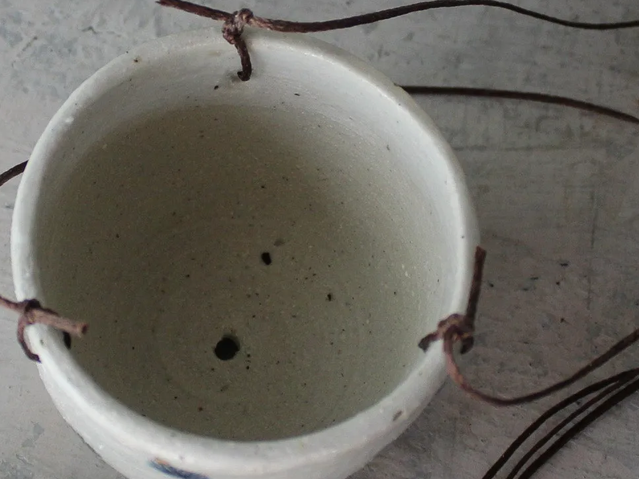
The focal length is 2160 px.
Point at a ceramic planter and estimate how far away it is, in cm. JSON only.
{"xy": [240, 264], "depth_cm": 53.1}
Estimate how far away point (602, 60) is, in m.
0.563
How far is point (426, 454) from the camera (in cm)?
52.0
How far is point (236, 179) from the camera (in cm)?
52.4
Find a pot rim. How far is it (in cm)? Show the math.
Location: (210, 446)
Endpoints: (141, 47), (312, 462)
Size in the image = √((312 − 141)² + (462 − 47)²) = 449 px
Real size ≈ 9.0 cm
Distance = focal length × real size ÷ size in the image = 2160 × 9.0 ÷ 449 = 43.3 cm
